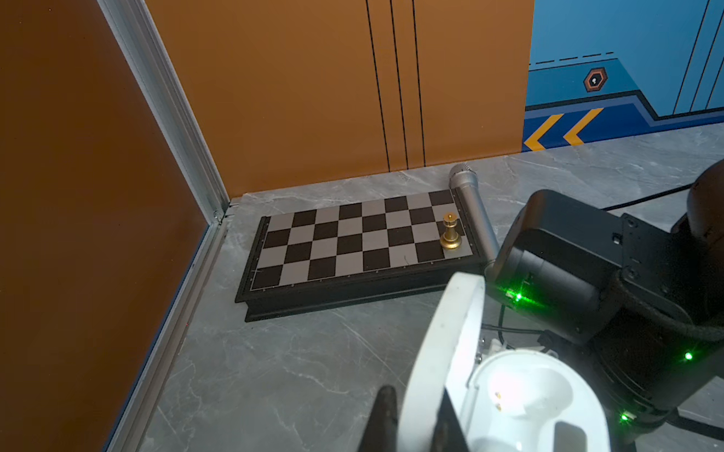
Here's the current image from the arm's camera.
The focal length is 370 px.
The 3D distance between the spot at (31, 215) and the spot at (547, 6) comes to 73 cm.
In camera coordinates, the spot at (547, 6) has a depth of 55 cm.
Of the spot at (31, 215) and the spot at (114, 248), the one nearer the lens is the spot at (31, 215).
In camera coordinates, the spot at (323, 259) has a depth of 51 cm.
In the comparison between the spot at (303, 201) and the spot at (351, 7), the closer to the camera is the spot at (351, 7).
